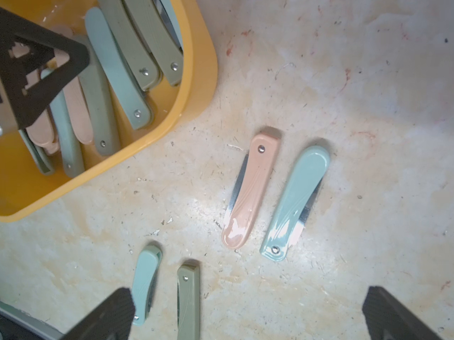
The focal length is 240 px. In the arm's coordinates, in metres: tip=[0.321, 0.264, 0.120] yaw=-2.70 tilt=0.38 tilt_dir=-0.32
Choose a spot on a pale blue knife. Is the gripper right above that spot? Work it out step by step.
Pale blue knife: at (295, 199)
Going straight down, the gripper lands at: (288, 199)
Gap right in the image ≈ 0.006 m
Gap up in the image ≈ 0.001 m
Image right, in the arm's axes = (cos(yaw), sin(yaw)) = (cos(-2.70), sin(-2.70)) = (-0.904, -0.427)
Image up, in the arm's axes = (-sin(yaw), cos(yaw)) = (0.427, -0.904)
Move = gap right · image right + gap up · image up = 0.006 · (-0.904, -0.427) + 0.001 · (0.427, -0.904) = (-0.005, -0.003) m
New position = tip + move = (0.321, 0.264) + (-0.005, -0.003) = (0.316, 0.261) m
Length of the move = √((-0.005)² + (-0.003)²) = 0.006 m
Lined up (within 0.02 m)? 0.006 < 0.02, so yes
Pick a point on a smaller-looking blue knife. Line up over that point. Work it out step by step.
Smaller-looking blue knife: at (145, 281)
Going straight down, the gripper lands at: (288, 199)
Gap right in the image ≈ -0.142 m
Gap up in the image ≈ -0.099 m
Image right, in the arm's axes = (cos(yaw), sin(yaw)) = (cos(-2.70), sin(-2.70)) = (-0.904, -0.427)
Image up, in the arm's axes = (-sin(yaw), cos(yaw)) = (0.427, -0.904)
Move = gap right · image right + gap up · image up = -0.142 · (-0.904, -0.427) + (-0.099) · (0.427, -0.904) = (0.086, 0.150) m
New position = tip + move = (0.321, 0.264) + (0.086, 0.150) = (0.407, 0.414) m
Length of the move = √(0.086² + 0.150²) = 0.173 m
Lined up before moving (within 0.02 m)? 0.173 ≥ 0.02, so no
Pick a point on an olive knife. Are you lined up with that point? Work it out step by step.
Olive knife: at (188, 307)
Going straight down, the gripper lands at: (288, 199)
Gap right in the image ≈ -0.094 m
Gap up in the image ≈ -0.118 m
Image right, in the arm's axes = (cos(yaw), sin(yaw)) = (cos(-2.70), sin(-2.70)) = (-0.904, -0.427)
Image up, in the arm's axes = (-sin(yaw), cos(yaw)) = (0.427, -0.904)
Move = gap right · image right + gap up · image up = -0.094 · (-0.904, -0.427) + (-0.118) · (0.427, -0.904) = (0.035, 0.147) m
New position = tip + move = (0.321, 0.264) + (0.035, 0.147) = (0.356, 0.411) m
Length of the move = √(0.035² + 0.147²) = 0.151 m
Lined up (within 0.02 m)? 0.151 ≥ 0.02, so no
